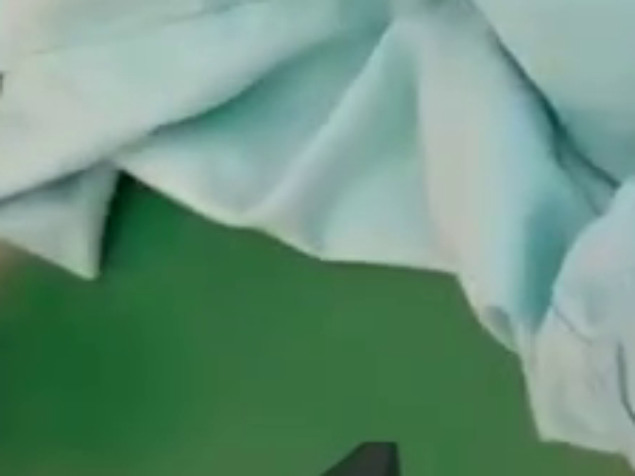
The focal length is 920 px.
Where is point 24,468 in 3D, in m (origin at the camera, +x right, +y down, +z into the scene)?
(-0.115, 0.092, 0.373)

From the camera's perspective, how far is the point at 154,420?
0.33 metres

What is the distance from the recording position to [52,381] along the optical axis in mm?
363

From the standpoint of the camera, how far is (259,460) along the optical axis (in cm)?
29.5

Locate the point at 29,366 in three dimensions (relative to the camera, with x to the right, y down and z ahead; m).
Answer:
(-0.111, 0.051, 0.372)

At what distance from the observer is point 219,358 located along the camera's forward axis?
0.31 meters

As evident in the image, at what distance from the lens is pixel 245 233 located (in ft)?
0.99

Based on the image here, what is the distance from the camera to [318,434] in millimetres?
280

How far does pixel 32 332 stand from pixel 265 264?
0.12 metres

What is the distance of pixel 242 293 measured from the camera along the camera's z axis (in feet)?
0.99

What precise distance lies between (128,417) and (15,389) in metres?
0.07

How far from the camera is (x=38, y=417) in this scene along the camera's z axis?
36.7 centimetres

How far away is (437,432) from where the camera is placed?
0.25 m

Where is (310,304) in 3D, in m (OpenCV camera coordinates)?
(-0.001, 0.021, 0.283)
